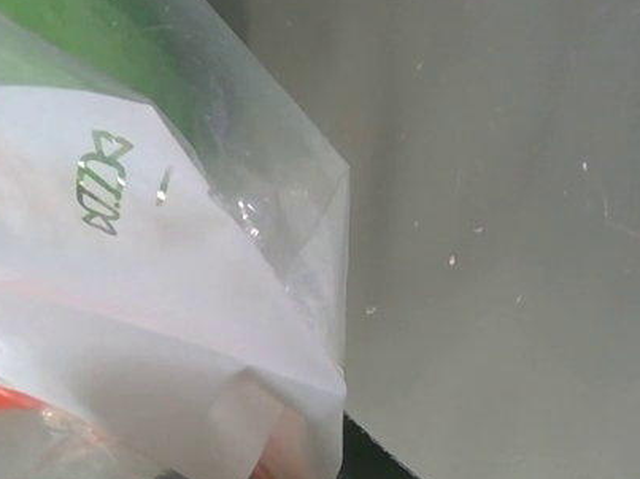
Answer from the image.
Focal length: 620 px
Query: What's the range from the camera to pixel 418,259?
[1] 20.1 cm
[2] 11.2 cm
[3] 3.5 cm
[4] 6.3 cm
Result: [1] 20.1 cm
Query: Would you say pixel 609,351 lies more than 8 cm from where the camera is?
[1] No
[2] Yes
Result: [2] Yes
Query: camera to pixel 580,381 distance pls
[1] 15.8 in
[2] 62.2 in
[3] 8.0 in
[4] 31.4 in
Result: [3] 8.0 in
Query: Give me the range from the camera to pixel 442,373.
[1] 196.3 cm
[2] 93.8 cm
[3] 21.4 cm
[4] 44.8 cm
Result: [3] 21.4 cm
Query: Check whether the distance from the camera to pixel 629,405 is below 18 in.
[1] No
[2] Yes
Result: [2] Yes
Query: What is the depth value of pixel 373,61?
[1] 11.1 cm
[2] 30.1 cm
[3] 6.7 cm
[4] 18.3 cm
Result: [4] 18.3 cm
